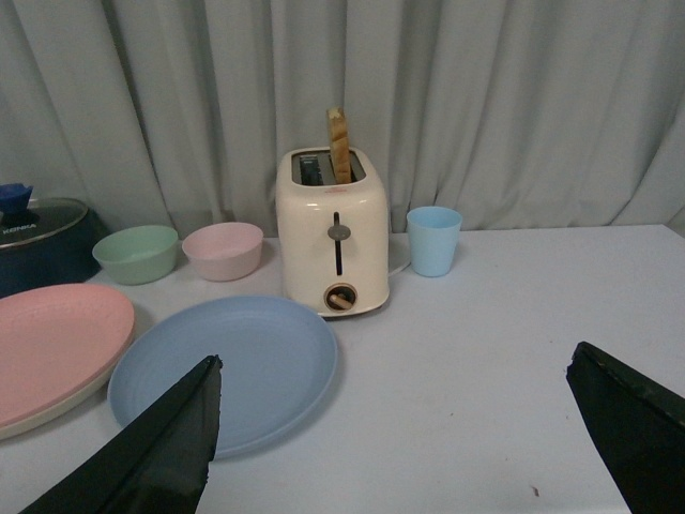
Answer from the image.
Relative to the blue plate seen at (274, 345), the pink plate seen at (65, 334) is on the left in the image.
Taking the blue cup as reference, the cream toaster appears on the left side in the photo.
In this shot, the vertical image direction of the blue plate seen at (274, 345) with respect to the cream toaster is down.
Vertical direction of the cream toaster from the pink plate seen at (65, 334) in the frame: up
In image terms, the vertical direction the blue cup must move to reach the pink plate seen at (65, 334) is down.
